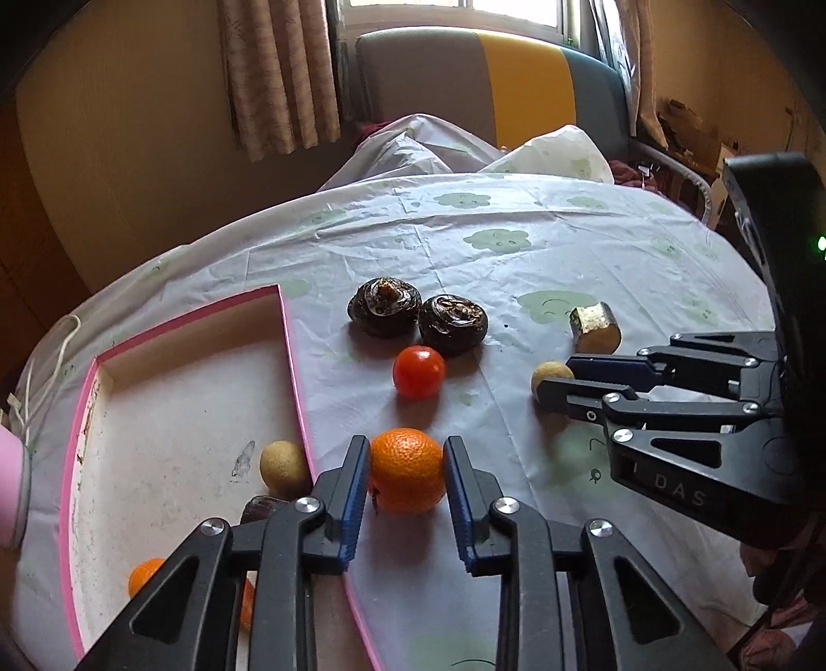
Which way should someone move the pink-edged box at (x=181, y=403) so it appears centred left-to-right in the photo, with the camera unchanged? right
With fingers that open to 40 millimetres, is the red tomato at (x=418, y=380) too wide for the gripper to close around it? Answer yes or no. no
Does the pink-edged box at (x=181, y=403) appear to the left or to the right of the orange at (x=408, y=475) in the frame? left
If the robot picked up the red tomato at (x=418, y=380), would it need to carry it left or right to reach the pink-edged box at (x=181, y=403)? left
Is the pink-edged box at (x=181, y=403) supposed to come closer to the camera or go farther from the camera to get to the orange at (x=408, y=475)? closer
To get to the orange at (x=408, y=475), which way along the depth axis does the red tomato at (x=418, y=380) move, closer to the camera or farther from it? closer
